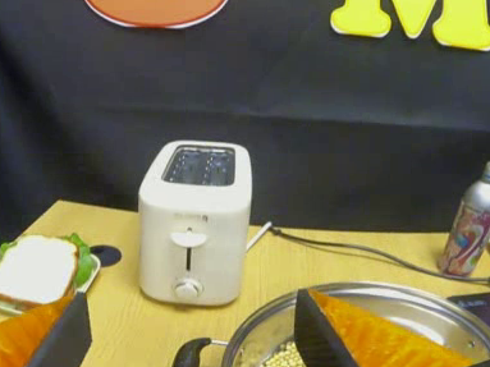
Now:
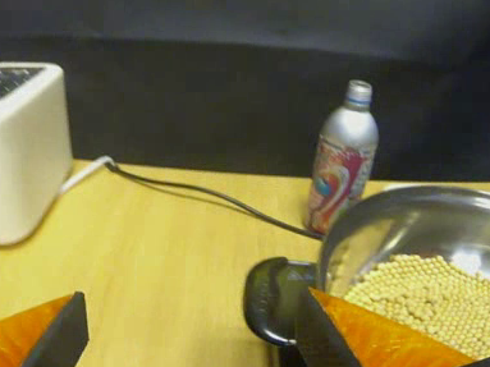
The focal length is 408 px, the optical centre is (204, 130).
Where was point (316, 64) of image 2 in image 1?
[432, 139]
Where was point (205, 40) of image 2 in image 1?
[346, 117]
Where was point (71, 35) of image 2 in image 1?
[229, 112]
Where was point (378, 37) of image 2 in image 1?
[479, 114]
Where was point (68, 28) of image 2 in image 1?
[227, 105]
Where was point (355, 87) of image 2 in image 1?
out of view
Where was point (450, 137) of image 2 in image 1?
out of view
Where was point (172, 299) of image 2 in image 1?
hidden
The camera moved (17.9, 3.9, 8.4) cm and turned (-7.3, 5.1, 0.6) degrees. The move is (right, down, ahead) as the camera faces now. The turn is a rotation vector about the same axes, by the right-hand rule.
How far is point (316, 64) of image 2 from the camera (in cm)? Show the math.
Same point in image 1: (432, 139)
Lens distortion: too large to triangulate
Estimated depth ≈ 61.0 cm
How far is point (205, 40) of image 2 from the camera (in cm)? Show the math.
Same point in image 1: (346, 117)
Lens distortion: too large to triangulate
Estimated depth ≈ 58.8 cm
